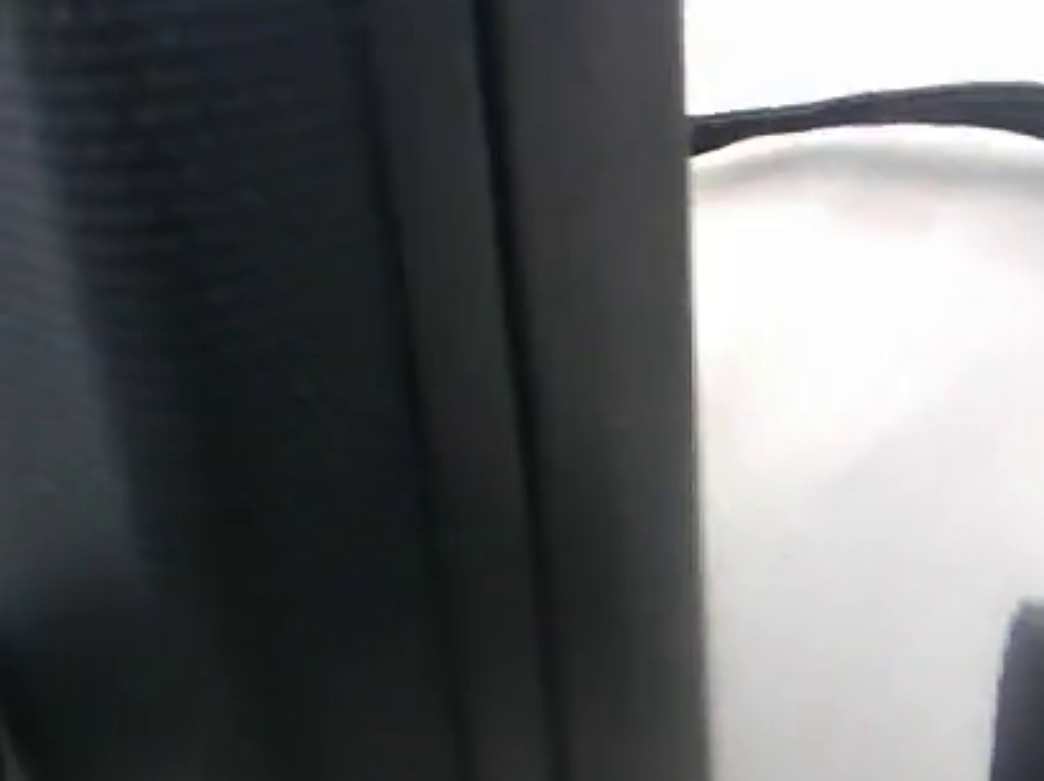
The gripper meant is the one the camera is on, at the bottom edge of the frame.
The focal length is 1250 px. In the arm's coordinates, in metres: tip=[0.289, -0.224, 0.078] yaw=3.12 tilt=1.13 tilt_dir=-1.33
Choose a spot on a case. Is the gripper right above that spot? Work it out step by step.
Case: at (182, 391)
Where the gripper would land: (498, 770)
Offset right in the image ≈ 0.004 m
Offset up in the image ≈ 0.004 m
Image right, in the arm's axes = (cos(yaw), sin(yaw)) = (cos(3.12), sin(3.12)) = (-1.000, 0.022)
Image up, in the arm's axes = (-sin(yaw), cos(yaw)) = (-0.022, -1.000)
Move = offset right · image right + offset up · image up = 0.004 · (-1.000, 0.022) + 0.004 · (-0.022, -1.000) = (-0.004, -0.004) m
New position = tip + move = (0.289, -0.224) + (-0.004, -0.004) = (0.285, -0.228) m
Distance to move = √((-0.004)² + (-0.004)²) = 0.006 m
Lined up (within 0.02 m)? 0.006 < 0.02, so yes
